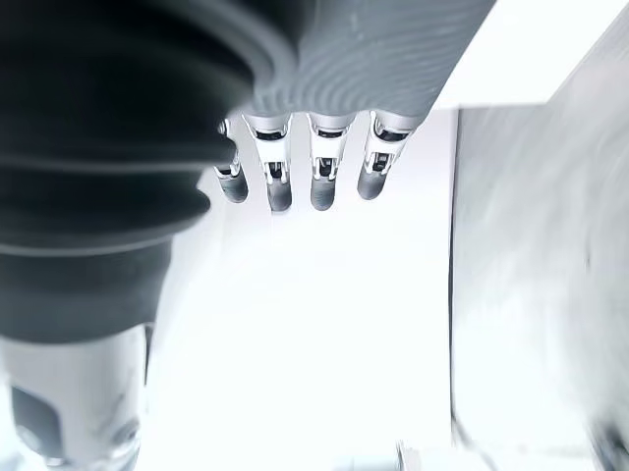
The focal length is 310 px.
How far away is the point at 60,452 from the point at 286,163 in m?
0.13

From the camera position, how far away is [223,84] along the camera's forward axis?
2.43 inches

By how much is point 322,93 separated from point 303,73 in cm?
1.1

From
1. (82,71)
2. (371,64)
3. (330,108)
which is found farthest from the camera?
(330,108)

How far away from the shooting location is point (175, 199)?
6.2 cm

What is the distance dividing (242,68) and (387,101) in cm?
4.4

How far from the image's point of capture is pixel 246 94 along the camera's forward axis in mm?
66

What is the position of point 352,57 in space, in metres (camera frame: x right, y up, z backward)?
(0.012, 0.044, -0.071)

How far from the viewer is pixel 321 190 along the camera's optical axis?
17.2cm

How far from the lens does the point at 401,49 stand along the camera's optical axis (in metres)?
0.07

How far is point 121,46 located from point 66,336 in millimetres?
52

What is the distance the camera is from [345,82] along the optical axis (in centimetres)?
7.9

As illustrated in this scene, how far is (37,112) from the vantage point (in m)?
0.07

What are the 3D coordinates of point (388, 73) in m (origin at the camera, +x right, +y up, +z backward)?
(0.022, 0.044, -0.077)

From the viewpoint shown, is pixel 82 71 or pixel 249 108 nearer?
pixel 82 71

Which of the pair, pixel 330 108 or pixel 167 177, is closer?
pixel 167 177

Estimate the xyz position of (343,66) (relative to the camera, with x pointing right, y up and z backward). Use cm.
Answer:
(1.0, 4.4, -7.4)

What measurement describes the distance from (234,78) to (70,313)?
5.4 cm

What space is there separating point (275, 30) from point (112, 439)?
0.09m

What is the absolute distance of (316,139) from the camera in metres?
0.13

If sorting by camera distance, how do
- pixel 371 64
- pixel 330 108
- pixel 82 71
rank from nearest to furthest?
pixel 82 71, pixel 371 64, pixel 330 108

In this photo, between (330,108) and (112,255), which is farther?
(330,108)

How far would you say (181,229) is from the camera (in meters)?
0.06
